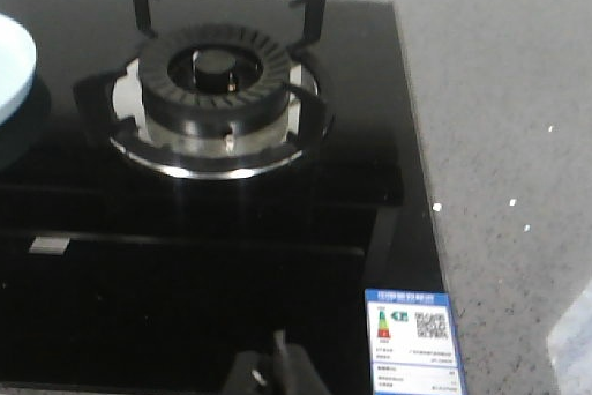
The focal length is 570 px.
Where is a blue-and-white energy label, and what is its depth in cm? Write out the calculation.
Pixel: (414, 347)
Endpoints: (370, 353), (457, 346)
Size in the image = √((457 − 370)² + (353 − 346)²) = 87 px
Actual size ≈ 4.6 cm
Depth = focal length × actual size / size in the image = 570 × 4.6 / 87 = 30.1 cm
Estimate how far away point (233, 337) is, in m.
0.300
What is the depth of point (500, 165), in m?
0.403
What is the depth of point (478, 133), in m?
0.426
